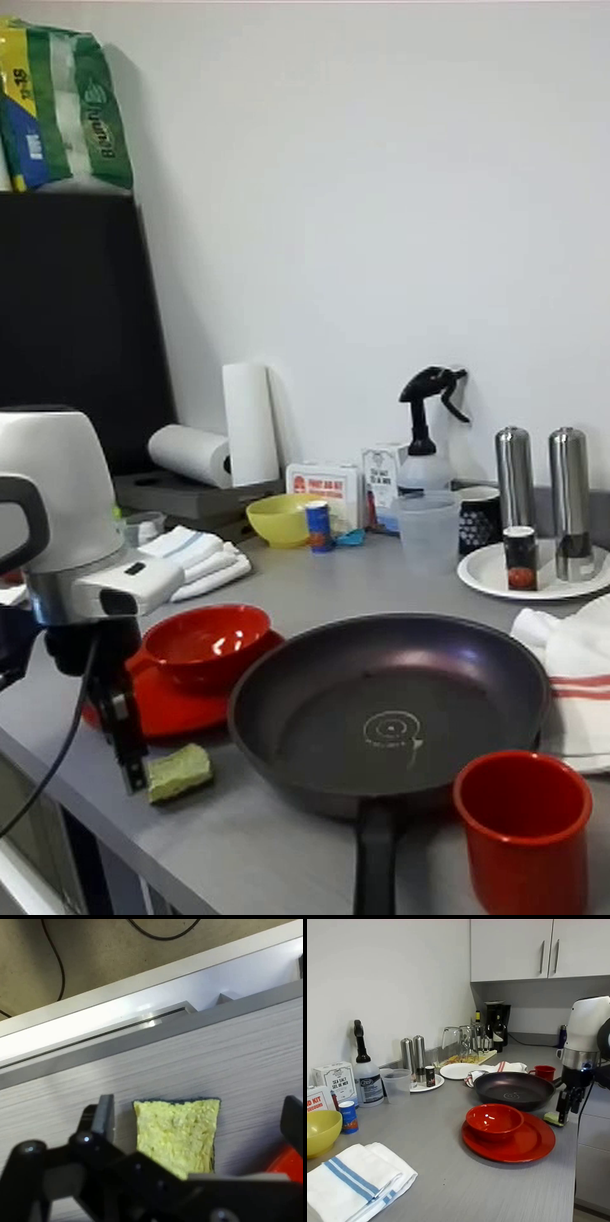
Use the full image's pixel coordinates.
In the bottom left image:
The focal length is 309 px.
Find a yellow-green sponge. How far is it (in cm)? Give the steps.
Position in the image: (177, 1134)
Edge pixels: (136, 1140), (214, 1137)
Apparent span = sqrt((214 - 136)^2 + (1140 - 1137)^2) = 78 px
Physical span: about 4.6 cm
Depth = focal length * physical span / apparent span = 309 * 4.6 / 78 = 18.2 cm
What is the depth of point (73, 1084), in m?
0.192
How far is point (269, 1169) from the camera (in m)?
0.191
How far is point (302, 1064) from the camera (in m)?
0.186
